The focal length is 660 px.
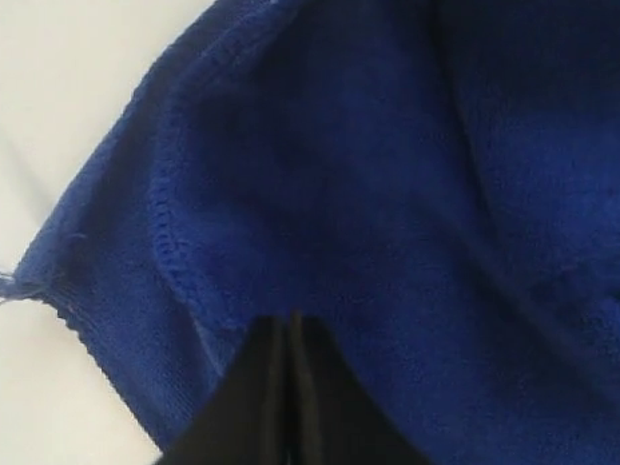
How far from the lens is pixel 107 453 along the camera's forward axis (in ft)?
0.69

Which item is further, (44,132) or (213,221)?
(44,132)

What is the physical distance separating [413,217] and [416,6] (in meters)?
0.06

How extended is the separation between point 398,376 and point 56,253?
0.336ft

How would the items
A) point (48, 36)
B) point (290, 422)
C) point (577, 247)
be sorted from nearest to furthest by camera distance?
point (290, 422), point (577, 247), point (48, 36)

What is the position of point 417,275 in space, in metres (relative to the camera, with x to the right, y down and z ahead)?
(0.030, 0.012, 0.185)

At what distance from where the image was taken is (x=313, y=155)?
0.19 meters

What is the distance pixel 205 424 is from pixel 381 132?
0.12m

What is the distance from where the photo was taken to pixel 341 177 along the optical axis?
0.19 metres

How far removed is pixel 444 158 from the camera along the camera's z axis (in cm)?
18.2

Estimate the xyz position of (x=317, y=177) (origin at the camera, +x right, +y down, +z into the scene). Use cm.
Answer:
(0.2, -1.6, 18.6)

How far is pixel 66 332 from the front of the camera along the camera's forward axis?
209 millimetres

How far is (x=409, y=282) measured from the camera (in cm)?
18.5

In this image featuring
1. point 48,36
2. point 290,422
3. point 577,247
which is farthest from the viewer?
point 48,36

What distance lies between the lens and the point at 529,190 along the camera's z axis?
0.572ft

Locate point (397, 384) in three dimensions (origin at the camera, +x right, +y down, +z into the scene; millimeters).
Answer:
(24, 41, 184)

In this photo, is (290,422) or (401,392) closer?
(290,422)

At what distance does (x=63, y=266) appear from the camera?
7.54 inches

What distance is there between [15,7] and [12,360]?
115mm

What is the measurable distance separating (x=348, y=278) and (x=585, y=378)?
6.6 centimetres

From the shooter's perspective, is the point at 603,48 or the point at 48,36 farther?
the point at 48,36

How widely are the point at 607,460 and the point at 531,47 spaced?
11.0 centimetres

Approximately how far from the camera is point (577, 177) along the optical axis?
17.3 centimetres
